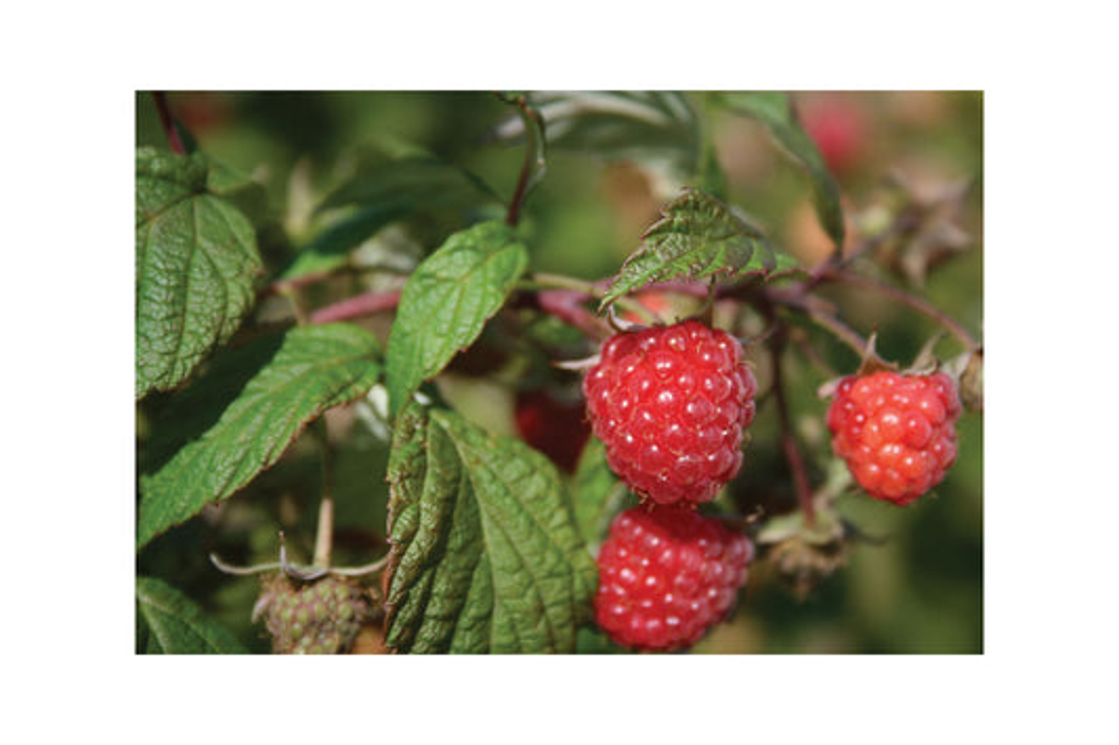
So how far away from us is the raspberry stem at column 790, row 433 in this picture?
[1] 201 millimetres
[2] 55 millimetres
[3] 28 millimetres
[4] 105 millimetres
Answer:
[1]
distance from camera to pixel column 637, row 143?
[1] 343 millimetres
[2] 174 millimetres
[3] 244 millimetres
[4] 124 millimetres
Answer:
[3]
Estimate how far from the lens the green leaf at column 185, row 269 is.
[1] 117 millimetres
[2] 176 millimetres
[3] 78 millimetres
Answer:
[2]
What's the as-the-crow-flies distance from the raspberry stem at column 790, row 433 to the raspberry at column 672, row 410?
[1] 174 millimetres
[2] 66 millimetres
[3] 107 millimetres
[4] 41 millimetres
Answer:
[4]
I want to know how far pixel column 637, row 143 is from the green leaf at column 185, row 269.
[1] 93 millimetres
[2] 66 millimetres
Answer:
[1]
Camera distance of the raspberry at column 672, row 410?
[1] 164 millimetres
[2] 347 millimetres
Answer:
[1]
